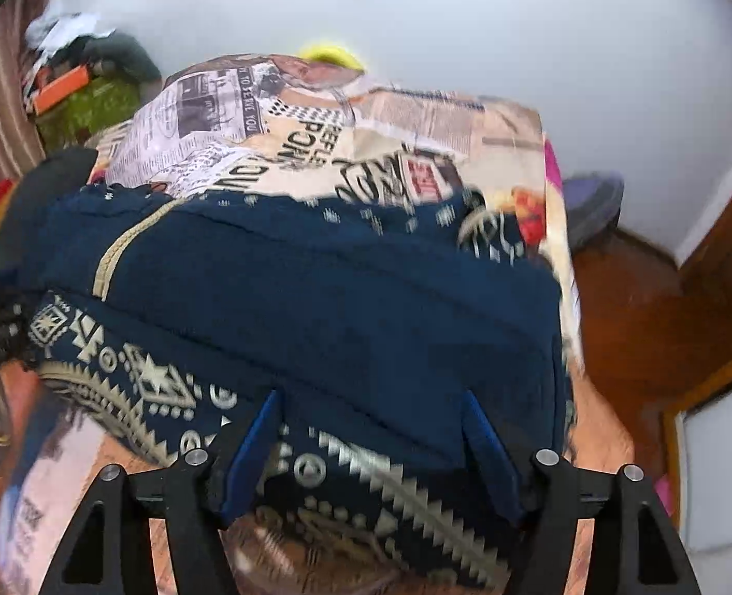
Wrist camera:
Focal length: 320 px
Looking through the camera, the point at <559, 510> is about forty-eight millimetres away.
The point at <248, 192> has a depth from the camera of two hundred fifty-three millimetres.
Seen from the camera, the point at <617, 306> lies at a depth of one thousand forty-two millimetres.
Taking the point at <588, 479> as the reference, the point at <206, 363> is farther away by fifty-three millimetres.
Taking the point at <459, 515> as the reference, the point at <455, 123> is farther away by three hundred sixty-seven millimetres.
